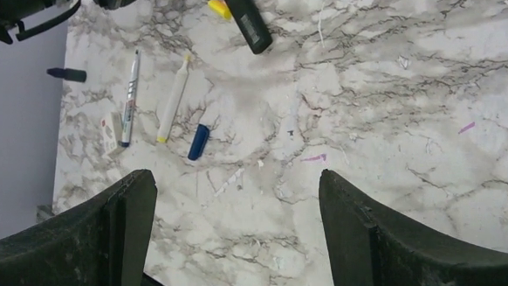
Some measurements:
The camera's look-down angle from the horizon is 49 deg.
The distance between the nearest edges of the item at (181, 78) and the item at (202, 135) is 0.05 metres.
